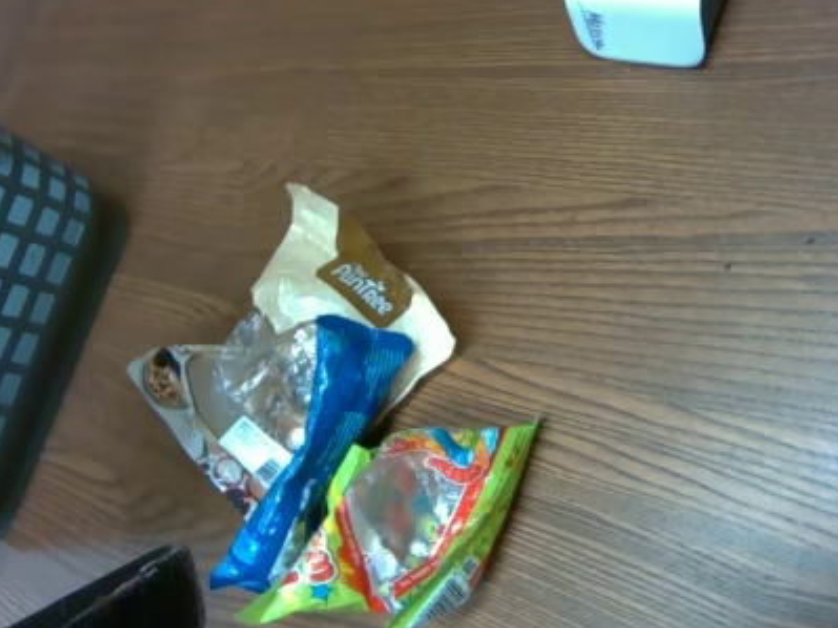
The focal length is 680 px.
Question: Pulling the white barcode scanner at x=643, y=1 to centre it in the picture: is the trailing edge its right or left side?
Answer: Right.

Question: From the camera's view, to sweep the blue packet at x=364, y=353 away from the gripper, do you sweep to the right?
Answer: No.

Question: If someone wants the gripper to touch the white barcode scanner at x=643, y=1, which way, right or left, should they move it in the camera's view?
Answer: Right.

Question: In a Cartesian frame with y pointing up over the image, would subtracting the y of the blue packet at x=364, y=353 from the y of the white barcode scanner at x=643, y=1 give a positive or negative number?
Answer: Positive.

